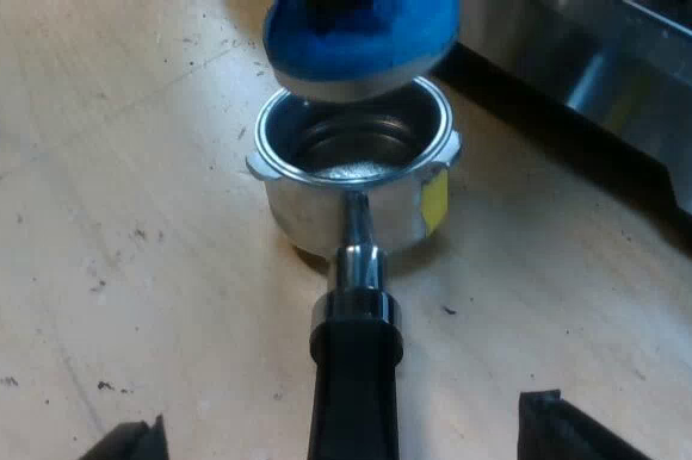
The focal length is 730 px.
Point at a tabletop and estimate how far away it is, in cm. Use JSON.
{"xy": [78, 179], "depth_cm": 25.9}
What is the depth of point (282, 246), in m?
0.242
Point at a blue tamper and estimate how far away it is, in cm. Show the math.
Pixel: (358, 43)
Edges: (266, 51), (448, 51)
Size in the image = 448 - 266 = 182 px
Actual size ≈ 4.4 cm
Distance = focal length × actual size / size in the image = 730 × 4.4 / 182 = 17.6 cm
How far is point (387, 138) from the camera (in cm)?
24.2
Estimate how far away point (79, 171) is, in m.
0.261
